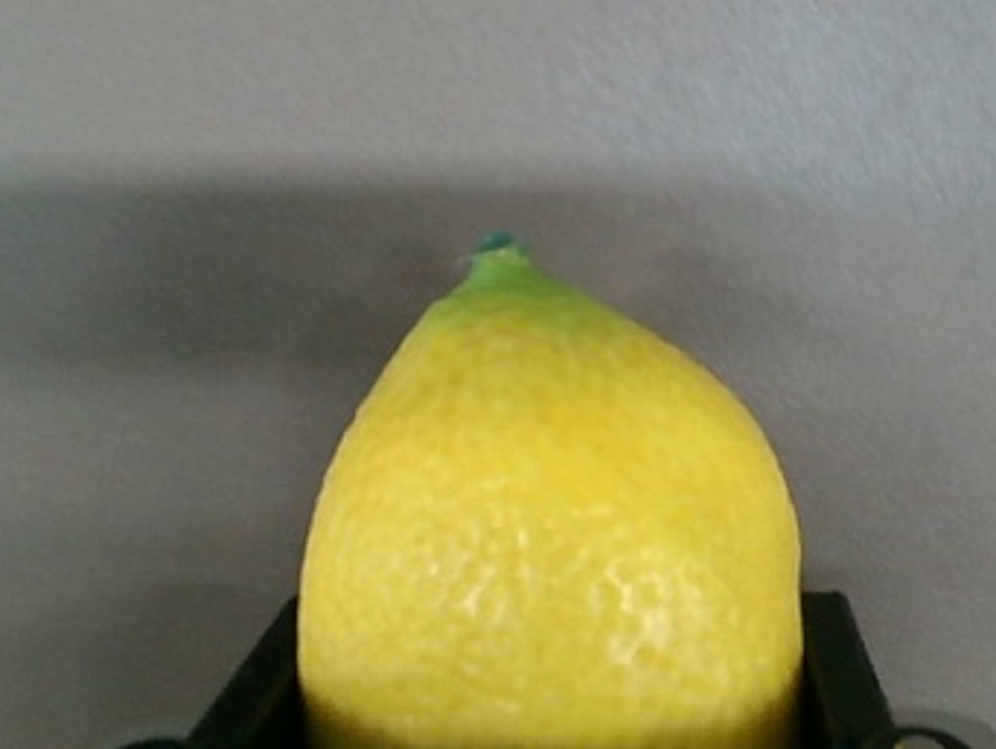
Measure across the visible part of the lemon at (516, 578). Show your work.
Real size ≈ 5.6 cm
Edges: (301, 578), (796, 578)
Size in the image = 796 − 301 = 495 px
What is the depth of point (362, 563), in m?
0.120
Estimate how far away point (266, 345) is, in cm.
17.2
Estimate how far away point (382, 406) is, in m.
0.130
